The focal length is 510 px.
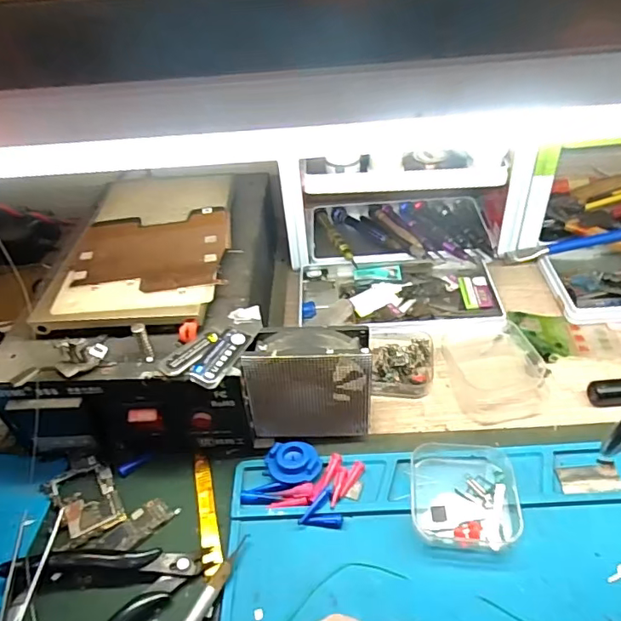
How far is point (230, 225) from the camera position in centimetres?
38.7

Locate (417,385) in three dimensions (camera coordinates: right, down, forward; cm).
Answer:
(8.2, 5.8, 39.1)

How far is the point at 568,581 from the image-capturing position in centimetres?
28.2

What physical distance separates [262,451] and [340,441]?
2.18 inches

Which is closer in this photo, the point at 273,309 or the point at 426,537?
the point at 426,537

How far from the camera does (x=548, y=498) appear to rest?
0.32 m

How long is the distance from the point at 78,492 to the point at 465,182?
398 mm

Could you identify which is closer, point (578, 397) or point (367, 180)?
point (578, 397)

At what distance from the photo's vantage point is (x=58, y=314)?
324 mm

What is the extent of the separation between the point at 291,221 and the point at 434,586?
0.31 meters

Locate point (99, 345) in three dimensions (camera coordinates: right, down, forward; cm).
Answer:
(-13.1, 2.2, 31.9)

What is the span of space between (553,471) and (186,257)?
0.28 m

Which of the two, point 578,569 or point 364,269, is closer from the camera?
point 578,569

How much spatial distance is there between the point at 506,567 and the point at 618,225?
1.171 ft

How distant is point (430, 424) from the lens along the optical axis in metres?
0.37

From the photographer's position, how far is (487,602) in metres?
0.28

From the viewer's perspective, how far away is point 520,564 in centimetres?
28.9

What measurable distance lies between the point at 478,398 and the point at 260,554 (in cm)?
18.9

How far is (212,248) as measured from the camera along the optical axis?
1.200 ft

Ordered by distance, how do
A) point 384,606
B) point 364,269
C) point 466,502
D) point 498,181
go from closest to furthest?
point 384,606 → point 466,502 → point 498,181 → point 364,269

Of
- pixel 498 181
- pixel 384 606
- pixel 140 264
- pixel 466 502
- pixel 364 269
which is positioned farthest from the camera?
pixel 364 269

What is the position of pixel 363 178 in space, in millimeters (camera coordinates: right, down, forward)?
(49, -123, 475)

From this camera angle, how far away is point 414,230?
20.45 inches
